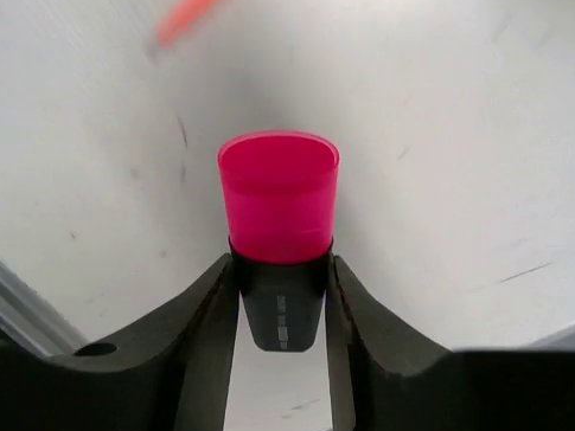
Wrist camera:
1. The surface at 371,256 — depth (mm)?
270
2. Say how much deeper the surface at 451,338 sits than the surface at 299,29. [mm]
87
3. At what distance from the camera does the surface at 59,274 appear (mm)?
284
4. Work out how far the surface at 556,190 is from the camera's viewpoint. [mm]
246
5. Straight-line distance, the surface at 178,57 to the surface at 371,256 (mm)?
150
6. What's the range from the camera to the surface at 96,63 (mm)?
222
